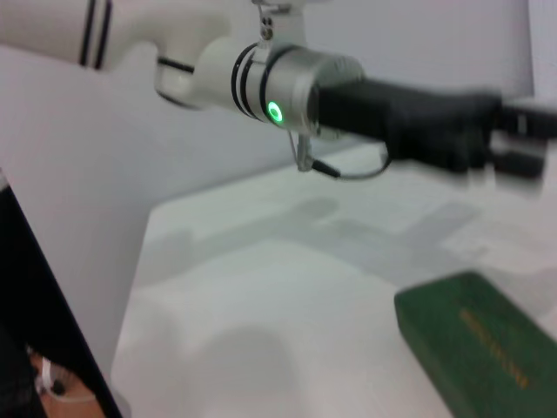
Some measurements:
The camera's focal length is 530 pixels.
Give me the depth of the case at (475, 348). Answer in centimeters. Number only.
Answer:
33.9
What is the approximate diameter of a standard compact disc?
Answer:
A standard compact disc is approximately 12 centimetres in diameter.
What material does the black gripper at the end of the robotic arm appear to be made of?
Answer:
Plastic or metal
Next, the distance between the case at (475, 348) and point (319, 353). Answer in centimeters. Number only.
Answer:
11.1
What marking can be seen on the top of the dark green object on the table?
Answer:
Faint orange or gold lettering
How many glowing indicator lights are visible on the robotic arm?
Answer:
One
Is point (131, 67) less than 96 cm out from the lens? True or false?
Answer:
True
If you measured from the camera, how much farther would point (416, 200) be than point (430, 328) (centimeters)? Number only.
Answer:
21.8
